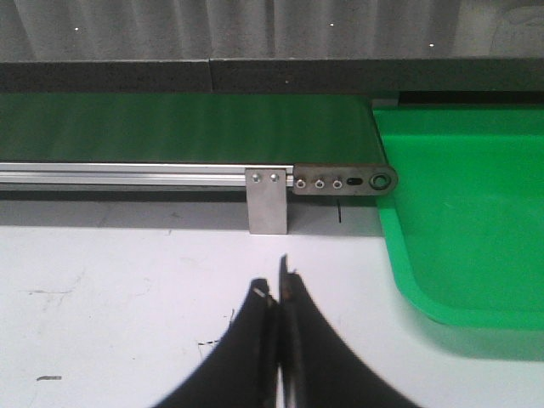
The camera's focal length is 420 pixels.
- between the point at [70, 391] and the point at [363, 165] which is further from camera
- The point at [363, 165].
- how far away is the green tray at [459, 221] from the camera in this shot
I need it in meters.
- Roughly 0.375 m.
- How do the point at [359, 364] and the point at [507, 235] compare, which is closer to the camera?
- The point at [359, 364].
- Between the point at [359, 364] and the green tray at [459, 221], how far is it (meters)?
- Roughly 0.338 m.
